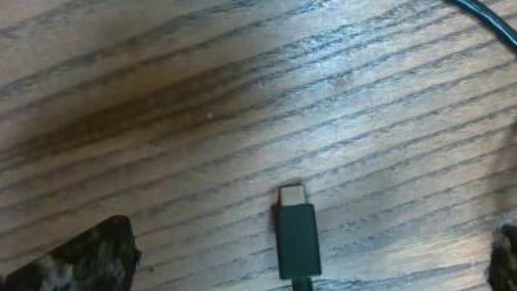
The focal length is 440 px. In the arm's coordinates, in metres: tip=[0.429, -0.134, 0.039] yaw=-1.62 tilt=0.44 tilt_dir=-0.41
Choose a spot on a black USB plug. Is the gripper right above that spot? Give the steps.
Black USB plug: at (298, 254)
Going straight down, the gripper lands at: (293, 192)
Error right in the picture ≈ 0.001 m
Error up in the picture ≈ -0.017 m
Picture right, in the arm's axes = (cos(yaw), sin(yaw)) = (cos(-1.62), sin(-1.62)) = (-0.049, -0.999)
Picture up, in the arm's axes = (-sin(yaw), cos(yaw)) = (0.999, -0.049)
Move = error right × picture right + error up × picture up = 0.001 × (-0.049, -0.999) + (-0.017) × (0.999, -0.049) = (-0.017, 0.000) m
Goal = tip + move = (0.429, -0.134) + (-0.017, 0.000) = (0.412, -0.134) m
Length of the move = √((-0.017)² + 0.000²) = 0.017 m
Lined up (within 0.02 m)? 0.017 < 0.02, so yes
